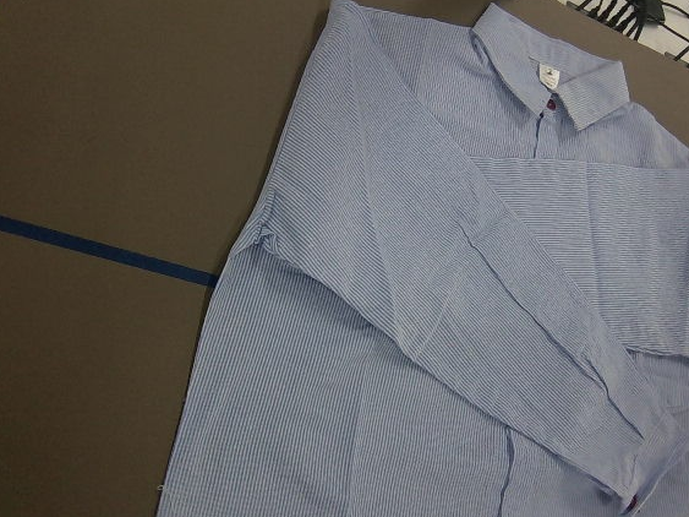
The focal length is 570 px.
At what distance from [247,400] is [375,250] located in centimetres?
15.6

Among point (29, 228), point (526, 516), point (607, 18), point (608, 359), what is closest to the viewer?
point (29, 228)

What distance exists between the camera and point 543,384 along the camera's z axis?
494 millimetres

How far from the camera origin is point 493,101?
1.822 ft

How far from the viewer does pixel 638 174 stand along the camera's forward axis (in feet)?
1.970

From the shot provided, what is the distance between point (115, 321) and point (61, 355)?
40mm

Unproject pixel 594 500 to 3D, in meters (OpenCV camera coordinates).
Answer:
(0.216, 0.209, 0.487)

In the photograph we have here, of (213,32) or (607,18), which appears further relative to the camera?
(607,18)

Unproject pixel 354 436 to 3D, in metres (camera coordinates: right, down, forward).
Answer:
(0.007, 0.135, 0.427)

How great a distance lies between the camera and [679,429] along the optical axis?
20.95 inches

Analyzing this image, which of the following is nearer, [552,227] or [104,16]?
[104,16]

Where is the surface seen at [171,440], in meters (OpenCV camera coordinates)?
(-0.118, 0.124, 0.385)

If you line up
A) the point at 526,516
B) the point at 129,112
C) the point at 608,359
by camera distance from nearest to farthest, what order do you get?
the point at 129,112 < the point at 526,516 < the point at 608,359

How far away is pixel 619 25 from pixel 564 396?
53.3 centimetres

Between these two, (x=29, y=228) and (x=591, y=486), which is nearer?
(x=29, y=228)

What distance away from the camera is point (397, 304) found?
0.461m

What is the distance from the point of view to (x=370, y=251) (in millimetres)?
467

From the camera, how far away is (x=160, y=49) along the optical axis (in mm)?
449

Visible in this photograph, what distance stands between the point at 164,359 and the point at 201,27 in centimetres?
26.7

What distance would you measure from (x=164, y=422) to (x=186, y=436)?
1.8cm

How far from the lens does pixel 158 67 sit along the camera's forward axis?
444 millimetres

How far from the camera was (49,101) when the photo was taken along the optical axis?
1.343 ft

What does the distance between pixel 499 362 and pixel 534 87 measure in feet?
0.918
